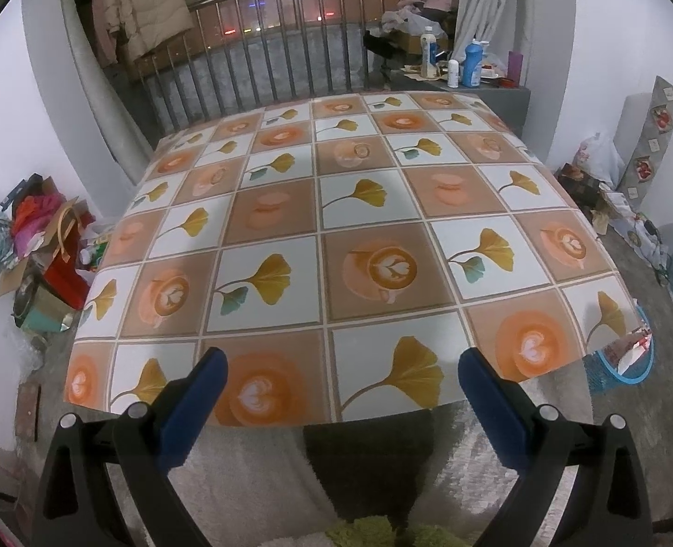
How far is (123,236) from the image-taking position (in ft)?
1.007

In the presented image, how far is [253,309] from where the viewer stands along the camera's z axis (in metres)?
0.221

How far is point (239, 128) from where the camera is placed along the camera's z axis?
47.7cm

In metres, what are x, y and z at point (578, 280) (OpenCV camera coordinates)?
(0.229, 0.006, 0.200)

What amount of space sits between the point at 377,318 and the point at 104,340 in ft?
0.853

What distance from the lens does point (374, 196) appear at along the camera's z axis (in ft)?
0.966

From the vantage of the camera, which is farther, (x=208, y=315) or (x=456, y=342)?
(x=208, y=315)

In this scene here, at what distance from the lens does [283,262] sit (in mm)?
249

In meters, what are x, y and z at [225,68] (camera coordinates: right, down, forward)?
(-0.865, -1.588, 1.695)

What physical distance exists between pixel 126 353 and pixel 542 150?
1.598m

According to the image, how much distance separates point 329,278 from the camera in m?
0.233

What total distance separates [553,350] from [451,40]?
163.2 cm

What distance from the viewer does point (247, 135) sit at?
44.6cm

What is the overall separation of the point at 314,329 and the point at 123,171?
57.91 inches

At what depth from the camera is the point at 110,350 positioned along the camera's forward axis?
0.202m

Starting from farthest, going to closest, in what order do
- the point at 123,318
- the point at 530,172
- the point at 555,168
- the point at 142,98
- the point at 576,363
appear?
the point at 142,98, the point at 555,168, the point at 530,172, the point at 123,318, the point at 576,363

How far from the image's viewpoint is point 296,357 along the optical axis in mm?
193

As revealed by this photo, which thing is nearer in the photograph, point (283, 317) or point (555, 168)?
point (283, 317)

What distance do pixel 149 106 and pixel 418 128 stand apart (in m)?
2.413

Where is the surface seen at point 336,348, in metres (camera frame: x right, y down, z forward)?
(0.000, 0.052, 0.195)

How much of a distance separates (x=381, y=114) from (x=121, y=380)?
20.46 inches

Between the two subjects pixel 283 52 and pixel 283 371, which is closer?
pixel 283 371

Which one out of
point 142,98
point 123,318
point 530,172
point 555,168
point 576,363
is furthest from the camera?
point 142,98
